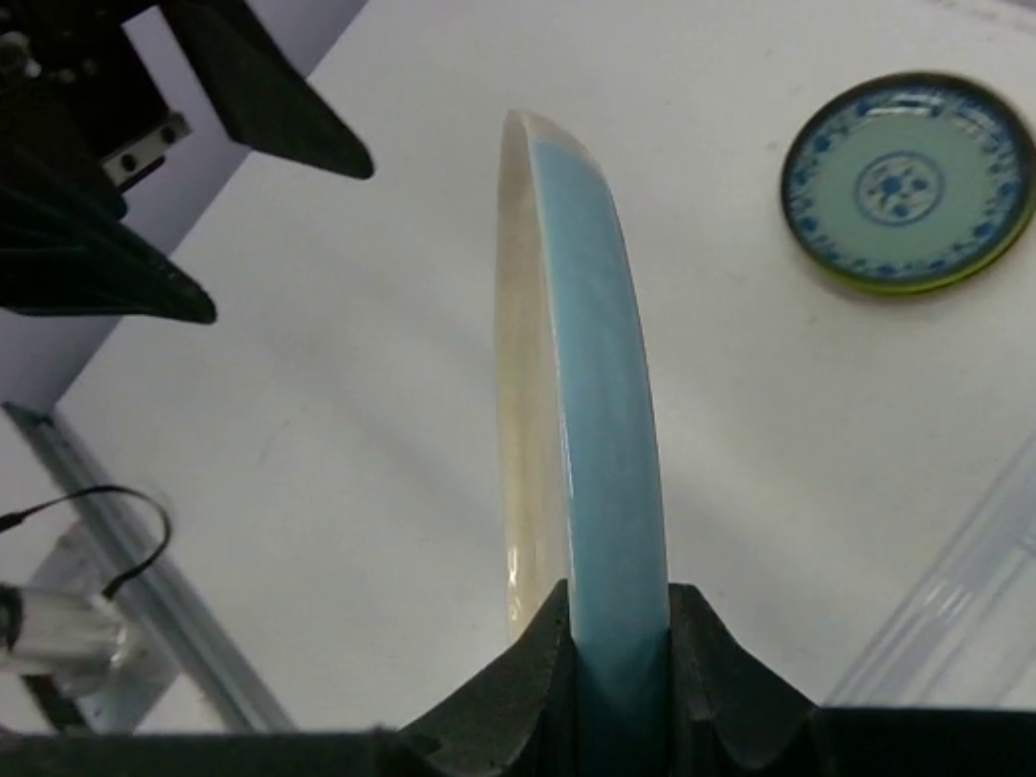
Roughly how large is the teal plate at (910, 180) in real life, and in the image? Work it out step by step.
True size: about 14.8 cm
Opposite edges: (805, 252), (1014, 113)
Size in the image = sqrt((1014 - 805)^2 + (252 - 113)^2) = 251 px
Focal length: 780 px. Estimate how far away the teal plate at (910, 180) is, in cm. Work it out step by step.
Distance = focal length * true size / size in the image = 780 * 14.8 / 251 = 46.0 cm
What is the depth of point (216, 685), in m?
0.586
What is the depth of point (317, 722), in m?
0.549
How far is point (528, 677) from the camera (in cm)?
9.5
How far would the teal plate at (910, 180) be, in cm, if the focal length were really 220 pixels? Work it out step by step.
Distance = focal length * true size / size in the image = 220 * 14.8 / 251 = 13.0 cm
